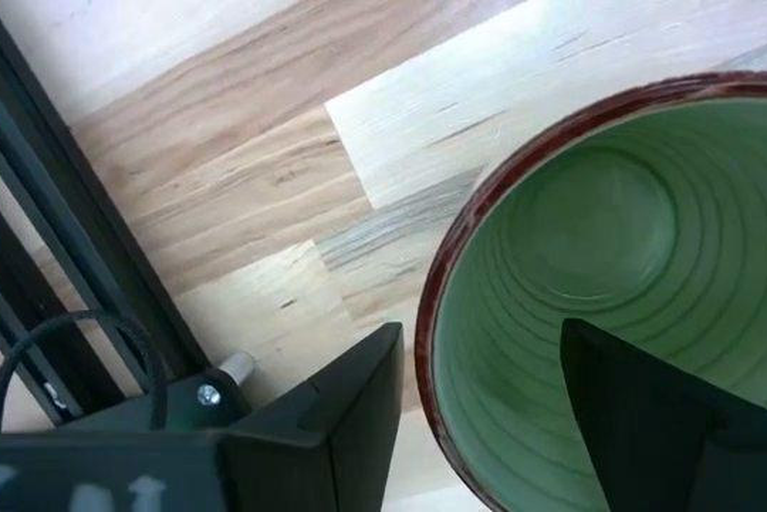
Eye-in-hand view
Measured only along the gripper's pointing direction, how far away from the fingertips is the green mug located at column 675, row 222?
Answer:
4.9 centimetres
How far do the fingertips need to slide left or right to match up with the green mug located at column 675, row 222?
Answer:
Right by 6.7 centimetres
